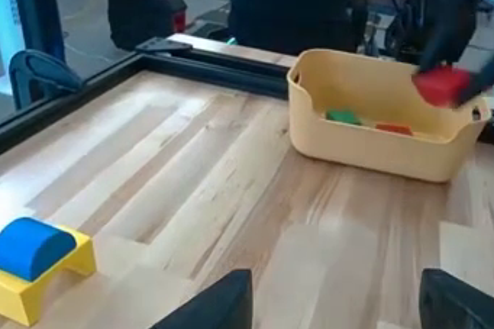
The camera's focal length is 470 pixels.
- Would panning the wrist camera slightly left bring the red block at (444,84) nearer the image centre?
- No
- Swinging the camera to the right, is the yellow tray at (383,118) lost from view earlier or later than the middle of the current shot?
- Later
